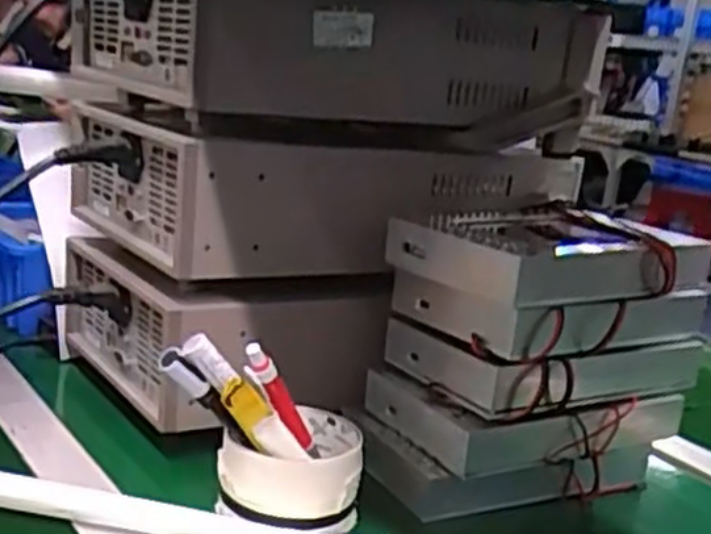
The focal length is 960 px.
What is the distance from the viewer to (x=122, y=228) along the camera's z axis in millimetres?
702

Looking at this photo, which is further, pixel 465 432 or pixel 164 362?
pixel 465 432

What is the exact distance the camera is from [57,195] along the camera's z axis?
0.783 m

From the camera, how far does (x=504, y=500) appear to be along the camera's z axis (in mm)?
626

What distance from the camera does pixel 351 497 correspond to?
0.571m

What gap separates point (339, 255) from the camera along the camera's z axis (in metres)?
0.681

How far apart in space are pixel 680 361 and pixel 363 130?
0.278 metres

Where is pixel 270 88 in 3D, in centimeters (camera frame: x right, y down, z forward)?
(-5.4, -11.0, 62.0)

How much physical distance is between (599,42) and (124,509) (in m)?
0.503

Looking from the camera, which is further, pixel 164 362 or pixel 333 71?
pixel 333 71

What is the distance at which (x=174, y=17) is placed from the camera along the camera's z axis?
2.072 feet

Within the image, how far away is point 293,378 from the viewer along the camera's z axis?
675 mm

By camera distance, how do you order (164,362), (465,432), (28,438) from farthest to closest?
1. (28,438)
2. (465,432)
3. (164,362)

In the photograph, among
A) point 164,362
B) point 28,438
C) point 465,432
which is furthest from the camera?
point 28,438

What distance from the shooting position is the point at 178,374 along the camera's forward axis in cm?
53.0

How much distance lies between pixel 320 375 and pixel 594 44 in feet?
1.118

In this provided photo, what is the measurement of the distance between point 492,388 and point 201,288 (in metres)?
0.204

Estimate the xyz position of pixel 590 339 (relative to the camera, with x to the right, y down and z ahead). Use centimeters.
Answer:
(15.4, 4.8, 62.4)

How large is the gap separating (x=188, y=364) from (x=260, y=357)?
4.1 cm

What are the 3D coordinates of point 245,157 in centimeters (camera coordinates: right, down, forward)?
(-7.0, -6.9, 62.5)

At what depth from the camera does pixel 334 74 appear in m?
0.651

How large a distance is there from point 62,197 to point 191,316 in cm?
21.3

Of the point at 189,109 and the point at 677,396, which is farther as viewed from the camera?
the point at 677,396
